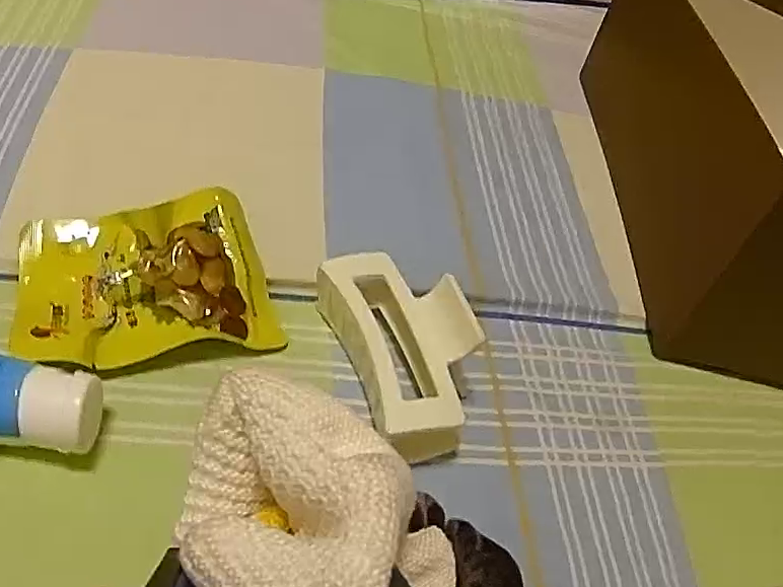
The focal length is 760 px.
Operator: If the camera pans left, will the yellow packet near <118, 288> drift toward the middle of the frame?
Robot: yes
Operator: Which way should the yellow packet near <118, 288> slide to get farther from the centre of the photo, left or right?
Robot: left
